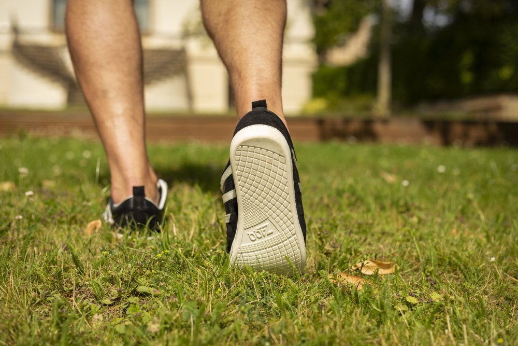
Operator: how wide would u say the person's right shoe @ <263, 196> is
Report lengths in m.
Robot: Somewhere near 0.105 m.
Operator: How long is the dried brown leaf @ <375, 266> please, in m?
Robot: 0.066 m.
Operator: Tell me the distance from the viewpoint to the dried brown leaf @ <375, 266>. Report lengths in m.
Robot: Looks like 0.876 m.
